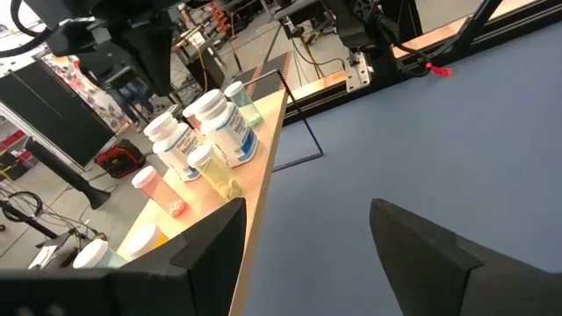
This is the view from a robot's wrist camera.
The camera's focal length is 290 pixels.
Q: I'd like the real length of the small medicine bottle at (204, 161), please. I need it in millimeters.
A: about 67 millimeters
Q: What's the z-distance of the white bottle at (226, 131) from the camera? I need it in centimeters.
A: about 31.3 centimeters
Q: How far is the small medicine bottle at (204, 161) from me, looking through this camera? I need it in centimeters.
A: about 26.2 centimeters
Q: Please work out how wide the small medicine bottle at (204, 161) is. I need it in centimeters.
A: about 2.4 centimeters
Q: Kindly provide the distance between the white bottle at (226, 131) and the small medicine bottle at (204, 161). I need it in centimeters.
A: about 6.1 centimeters
